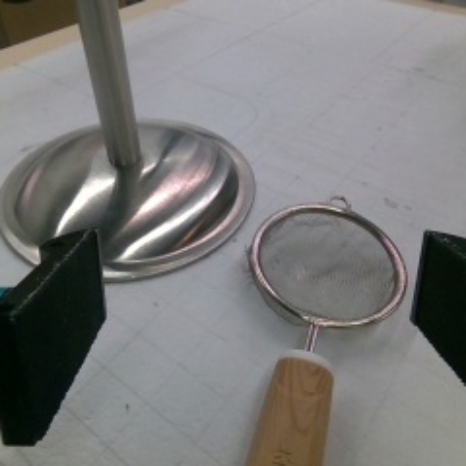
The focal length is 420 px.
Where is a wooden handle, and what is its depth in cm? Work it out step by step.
Location: (294, 422)
Edge pixels: (263, 406), (329, 417)
Size in pixels = √((329 - 263)² + (417 - 406)²) = 67 px
True size ≈ 2.2 cm
Distance from the camera = focal length × true size / size in pixels = 420 × 2.2 / 67 = 13.8 cm
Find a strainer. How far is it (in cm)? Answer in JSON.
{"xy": [325, 257], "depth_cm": 21.3}
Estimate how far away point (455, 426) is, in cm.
15.3
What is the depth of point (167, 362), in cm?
17.0
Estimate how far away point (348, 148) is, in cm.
28.9
